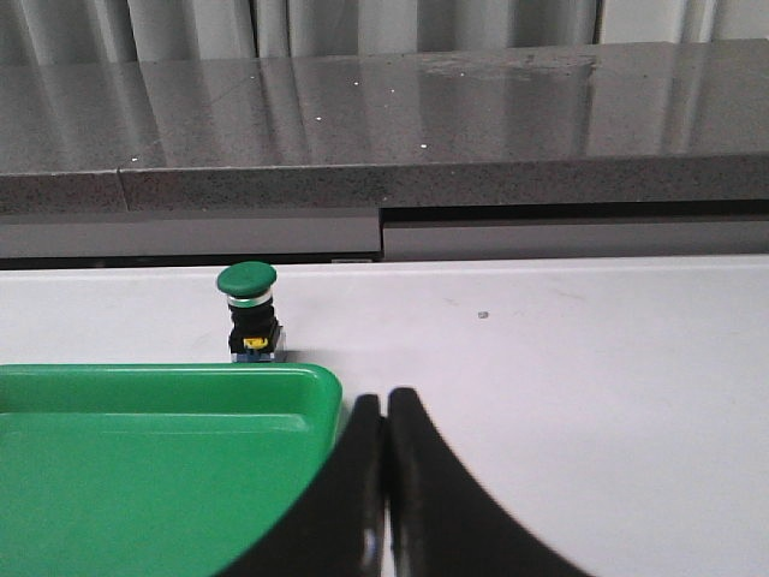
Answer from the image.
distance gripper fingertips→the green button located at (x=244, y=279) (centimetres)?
27.7 cm

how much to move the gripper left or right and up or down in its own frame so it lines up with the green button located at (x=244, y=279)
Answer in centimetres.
left 9.2 cm, down 6.4 cm

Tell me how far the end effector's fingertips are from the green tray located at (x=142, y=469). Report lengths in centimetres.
27.6 cm

